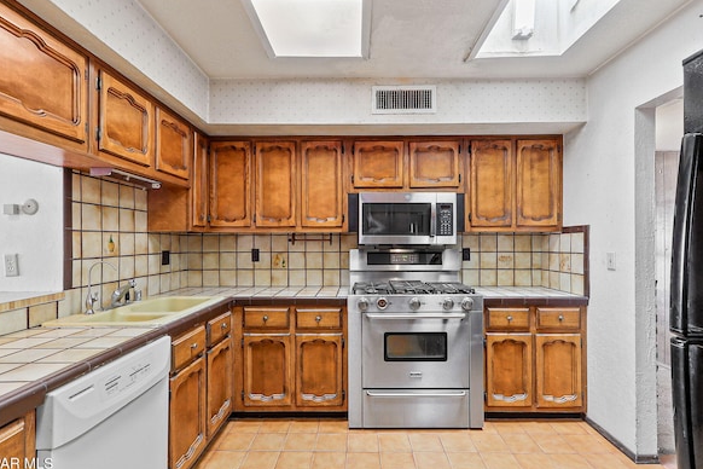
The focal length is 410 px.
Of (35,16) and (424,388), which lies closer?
(35,16)

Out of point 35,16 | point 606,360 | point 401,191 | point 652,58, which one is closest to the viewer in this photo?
point 35,16

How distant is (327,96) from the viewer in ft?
8.95

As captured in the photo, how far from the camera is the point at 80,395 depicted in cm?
127

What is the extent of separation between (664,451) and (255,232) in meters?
2.92

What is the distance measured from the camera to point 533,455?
2381 mm

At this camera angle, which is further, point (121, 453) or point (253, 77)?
point (253, 77)

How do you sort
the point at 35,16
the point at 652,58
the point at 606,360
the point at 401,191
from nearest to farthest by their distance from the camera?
1. the point at 35,16
2. the point at 652,58
3. the point at 606,360
4. the point at 401,191

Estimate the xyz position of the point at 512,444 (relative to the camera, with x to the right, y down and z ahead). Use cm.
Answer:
(98, 128, 251)

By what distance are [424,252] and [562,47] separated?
1.64 m

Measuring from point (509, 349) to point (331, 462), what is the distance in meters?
1.37

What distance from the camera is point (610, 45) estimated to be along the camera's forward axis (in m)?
2.23

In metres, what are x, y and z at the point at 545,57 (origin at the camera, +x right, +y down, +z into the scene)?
(1.13, -1.03, 2.36)

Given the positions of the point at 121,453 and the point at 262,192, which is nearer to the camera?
the point at 121,453

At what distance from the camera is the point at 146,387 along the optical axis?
166 centimetres

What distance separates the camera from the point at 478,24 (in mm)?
2014

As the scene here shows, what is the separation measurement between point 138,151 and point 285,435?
1.90m

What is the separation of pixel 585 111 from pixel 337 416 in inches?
104

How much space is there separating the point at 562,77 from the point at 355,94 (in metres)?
1.37

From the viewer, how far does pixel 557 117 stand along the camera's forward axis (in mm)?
2715

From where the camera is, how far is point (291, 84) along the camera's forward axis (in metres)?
2.73

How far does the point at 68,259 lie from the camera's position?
6.62 ft

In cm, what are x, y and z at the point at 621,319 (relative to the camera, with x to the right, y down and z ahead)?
(157, 49, 238)
